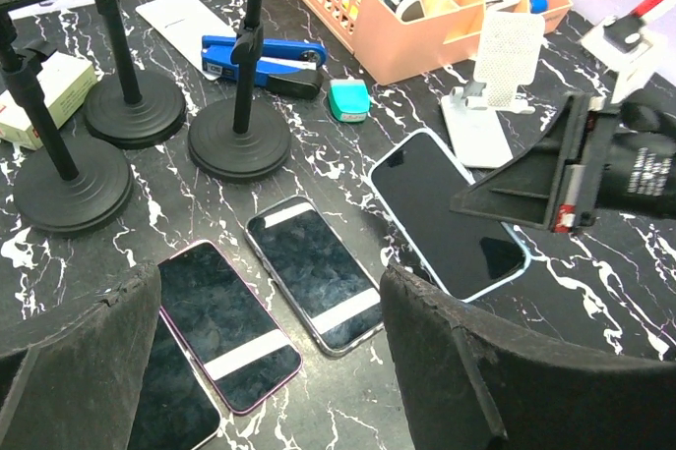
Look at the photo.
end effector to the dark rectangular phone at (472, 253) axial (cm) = 13
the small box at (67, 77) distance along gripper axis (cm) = 32
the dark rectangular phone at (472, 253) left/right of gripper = right
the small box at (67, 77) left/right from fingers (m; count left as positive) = 0.22
